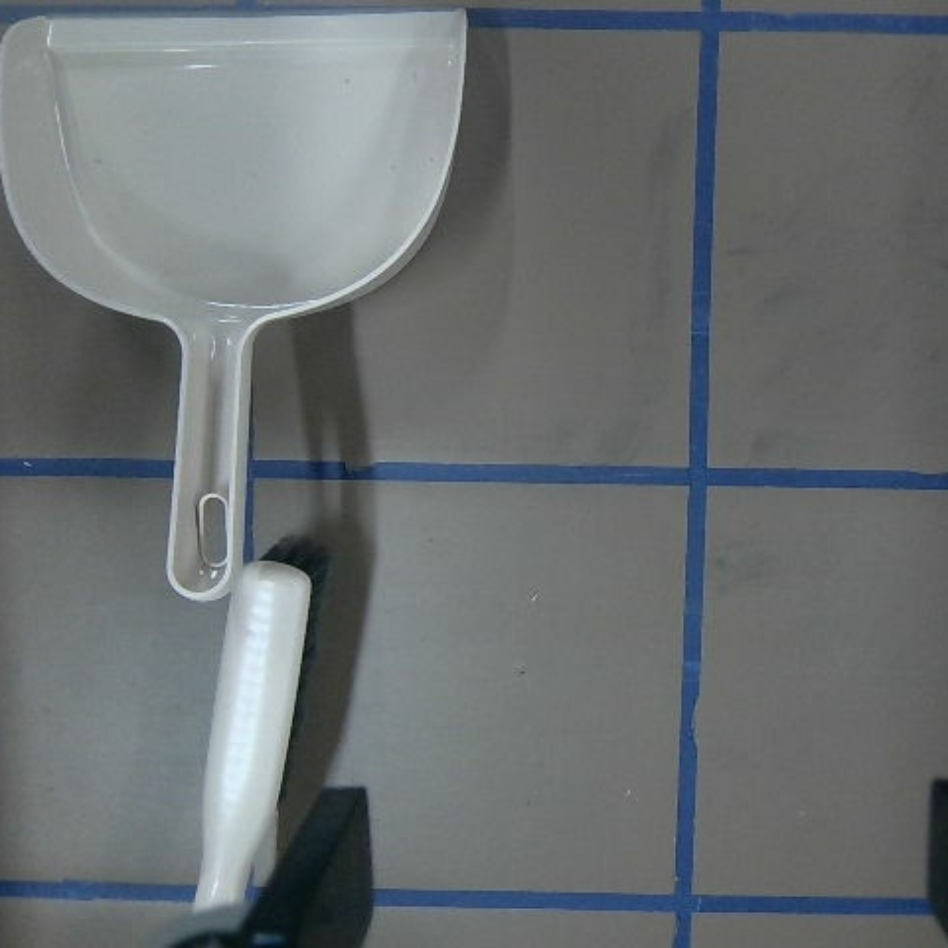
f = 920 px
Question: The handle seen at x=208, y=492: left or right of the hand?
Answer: left

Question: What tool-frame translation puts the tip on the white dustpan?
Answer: left 0.201 metres, then up 0.181 metres, then forward 0.338 metres

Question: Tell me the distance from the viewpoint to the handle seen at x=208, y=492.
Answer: 0.417 metres

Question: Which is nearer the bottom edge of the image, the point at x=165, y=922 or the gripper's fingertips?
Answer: the point at x=165, y=922

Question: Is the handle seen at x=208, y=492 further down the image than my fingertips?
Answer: no

